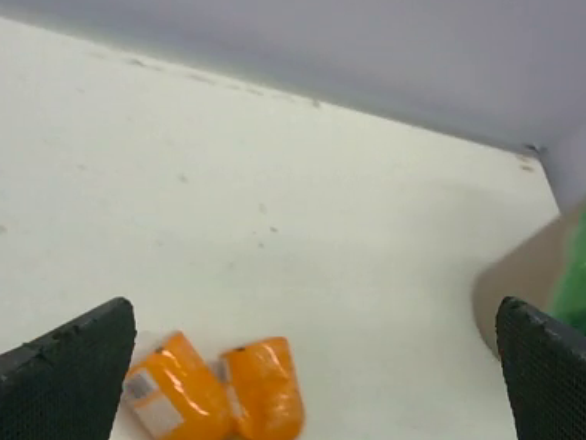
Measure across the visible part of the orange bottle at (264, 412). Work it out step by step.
Real size ≈ 5.5 cm
Opposite edges: (237, 419), (301, 403)
Size in the image = sqrt((301 - 237)^2 + (419 - 403)^2) = 66 px
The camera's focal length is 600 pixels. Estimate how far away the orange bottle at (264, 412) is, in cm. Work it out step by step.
Depth = focal length * real size / size in the image = 600 * 5.5 / 66 = 50.0 cm
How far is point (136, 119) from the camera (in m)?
0.621
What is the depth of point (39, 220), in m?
0.518
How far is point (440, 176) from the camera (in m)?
0.850
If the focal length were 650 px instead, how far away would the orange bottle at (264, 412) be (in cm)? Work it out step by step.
Depth = focal length * real size / size in the image = 650 * 5.5 / 66 = 54.2 cm
